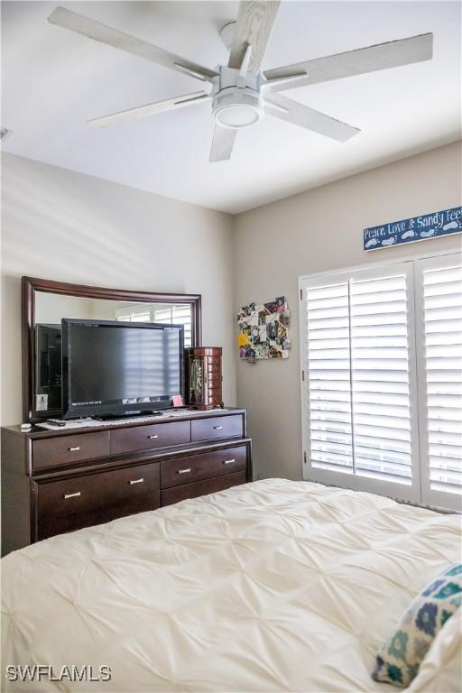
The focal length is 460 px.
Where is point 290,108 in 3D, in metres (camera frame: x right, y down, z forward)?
(0.26, -1.05, 2.04)

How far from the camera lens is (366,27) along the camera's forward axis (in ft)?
6.30

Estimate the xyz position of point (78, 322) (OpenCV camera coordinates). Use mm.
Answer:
(-1010, -159, 3078)

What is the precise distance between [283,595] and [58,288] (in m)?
2.53

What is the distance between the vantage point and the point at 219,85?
1857 mm

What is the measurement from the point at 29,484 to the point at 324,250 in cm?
264

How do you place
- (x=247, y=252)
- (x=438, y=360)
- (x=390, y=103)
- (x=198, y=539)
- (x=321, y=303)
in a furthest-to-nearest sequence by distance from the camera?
(x=247, y=252) > (x=321, y=303) > (x=438, y=360) > (x=390, y=103) > (x=198, y=539)

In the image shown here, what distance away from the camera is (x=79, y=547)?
5.39ft

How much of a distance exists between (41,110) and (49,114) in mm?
47

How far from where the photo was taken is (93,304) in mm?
3332

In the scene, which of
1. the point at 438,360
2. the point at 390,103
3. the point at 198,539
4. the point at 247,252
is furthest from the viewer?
the point at 247,252

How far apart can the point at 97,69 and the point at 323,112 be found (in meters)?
1.24

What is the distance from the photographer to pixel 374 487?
10.7 ft

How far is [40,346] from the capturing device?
9.97 feet

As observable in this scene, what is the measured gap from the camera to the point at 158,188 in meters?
3.72

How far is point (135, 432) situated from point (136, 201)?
187cm

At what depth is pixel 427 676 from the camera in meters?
0.81

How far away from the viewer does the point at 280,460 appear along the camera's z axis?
157 inches

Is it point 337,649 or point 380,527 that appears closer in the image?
point 337,649

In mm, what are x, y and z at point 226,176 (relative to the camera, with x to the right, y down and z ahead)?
(-38, -1286, 3502)

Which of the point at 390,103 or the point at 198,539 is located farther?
the point at 390,103

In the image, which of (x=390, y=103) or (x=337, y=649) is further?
(x=390, y=103)

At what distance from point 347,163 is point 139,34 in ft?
5.87
